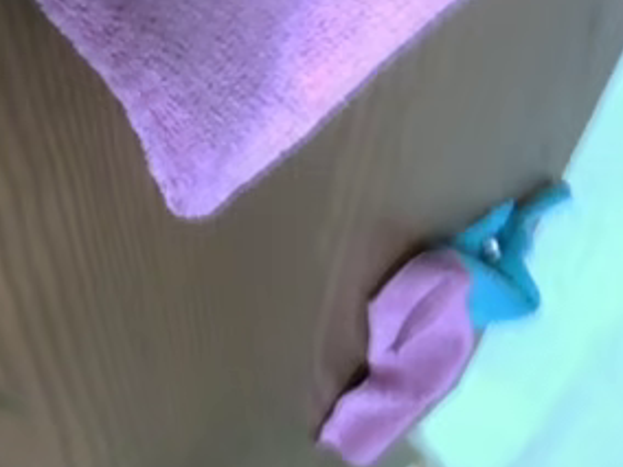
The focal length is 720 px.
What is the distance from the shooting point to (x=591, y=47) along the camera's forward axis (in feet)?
1.75

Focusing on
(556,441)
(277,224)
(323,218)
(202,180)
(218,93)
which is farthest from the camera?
(556,441)

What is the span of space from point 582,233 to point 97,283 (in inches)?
23.07

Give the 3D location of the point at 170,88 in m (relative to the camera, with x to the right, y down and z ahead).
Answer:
(-0.038, -0.039, 0.191)

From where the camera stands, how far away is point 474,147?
0.48 metres

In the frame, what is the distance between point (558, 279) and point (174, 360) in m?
0.55

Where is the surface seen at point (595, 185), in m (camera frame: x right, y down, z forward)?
(0.250, -0.043, 0.702)

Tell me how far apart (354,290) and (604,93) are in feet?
0.97

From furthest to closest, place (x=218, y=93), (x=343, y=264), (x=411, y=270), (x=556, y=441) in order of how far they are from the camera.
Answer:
(x=556, y=441), (x=411, y=270), (x=343, y=264), (x=218, y=93)

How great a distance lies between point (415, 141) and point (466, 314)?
0.18m

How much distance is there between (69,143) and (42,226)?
0.03 m

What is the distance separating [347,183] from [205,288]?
9.4 centimetres

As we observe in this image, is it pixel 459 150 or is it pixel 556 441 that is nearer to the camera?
pixel 459 150

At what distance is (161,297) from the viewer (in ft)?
0.99

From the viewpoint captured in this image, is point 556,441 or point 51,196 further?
point 556,441

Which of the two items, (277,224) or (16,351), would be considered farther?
(277,224)

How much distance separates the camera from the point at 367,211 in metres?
0.41

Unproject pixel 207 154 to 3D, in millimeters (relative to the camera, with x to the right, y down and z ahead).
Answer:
(-32, -24, 219)

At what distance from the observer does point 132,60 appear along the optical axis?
178mm

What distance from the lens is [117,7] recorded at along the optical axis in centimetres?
16.8

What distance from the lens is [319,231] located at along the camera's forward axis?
1.254 feet

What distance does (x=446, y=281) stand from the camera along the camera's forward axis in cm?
50.3

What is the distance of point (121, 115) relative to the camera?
0.718ft
